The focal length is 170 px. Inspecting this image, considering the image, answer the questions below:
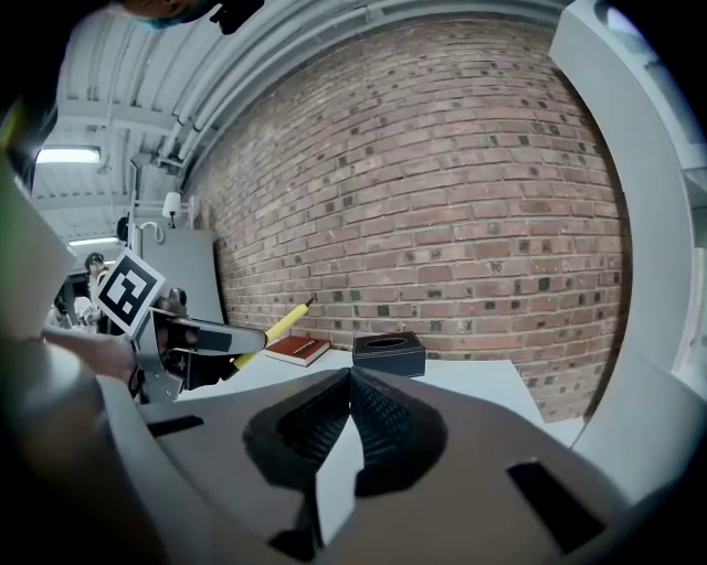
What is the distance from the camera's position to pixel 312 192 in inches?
24.61

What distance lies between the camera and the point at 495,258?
0.399 metres

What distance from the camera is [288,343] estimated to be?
2.236ft

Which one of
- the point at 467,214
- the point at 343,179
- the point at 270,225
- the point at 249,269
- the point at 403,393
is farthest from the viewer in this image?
the point at 249,269

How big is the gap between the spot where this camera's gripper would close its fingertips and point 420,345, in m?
0.388

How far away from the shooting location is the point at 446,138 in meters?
0.392

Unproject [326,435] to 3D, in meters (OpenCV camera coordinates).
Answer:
(-0.015, 0.085, 0.074)

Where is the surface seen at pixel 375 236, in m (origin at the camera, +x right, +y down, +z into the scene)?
(0.071, -0.159, 0.548)

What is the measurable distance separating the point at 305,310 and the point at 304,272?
1.637 ft

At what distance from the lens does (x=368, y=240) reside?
1.831 feet

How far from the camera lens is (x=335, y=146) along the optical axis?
55.3 centimetres

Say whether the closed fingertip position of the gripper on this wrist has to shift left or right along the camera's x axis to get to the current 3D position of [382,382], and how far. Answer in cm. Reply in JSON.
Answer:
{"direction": "right", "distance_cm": 2.3}

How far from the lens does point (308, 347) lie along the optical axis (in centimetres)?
63.5

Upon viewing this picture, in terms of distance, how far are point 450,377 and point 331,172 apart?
0.801 metres

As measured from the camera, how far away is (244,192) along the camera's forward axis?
2.688 ft

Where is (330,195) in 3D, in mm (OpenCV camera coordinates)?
(-89, -337, 593)

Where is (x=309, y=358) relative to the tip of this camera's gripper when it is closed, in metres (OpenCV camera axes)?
(-0.153, 0.217, 0.458)

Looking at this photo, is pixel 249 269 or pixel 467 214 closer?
pixel 467 214

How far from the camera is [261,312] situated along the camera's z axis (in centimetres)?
87.1

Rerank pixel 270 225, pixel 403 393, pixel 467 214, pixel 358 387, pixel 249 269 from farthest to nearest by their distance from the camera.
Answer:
pixel 249 269 > pixel 270 225 > pixel 467 214 > pixel 358 387 > pixel 403 393

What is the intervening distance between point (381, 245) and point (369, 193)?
18.7cm

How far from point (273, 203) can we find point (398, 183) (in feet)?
1.941

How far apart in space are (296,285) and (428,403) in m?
0.724

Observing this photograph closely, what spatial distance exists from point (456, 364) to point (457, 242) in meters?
0.375

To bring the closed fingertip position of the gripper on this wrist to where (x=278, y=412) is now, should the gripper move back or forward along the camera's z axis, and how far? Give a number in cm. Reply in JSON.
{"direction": "back", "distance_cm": 5.4}

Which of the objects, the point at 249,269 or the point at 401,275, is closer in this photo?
the point at 401,275

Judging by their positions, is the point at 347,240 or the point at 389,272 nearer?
the point at 389,272
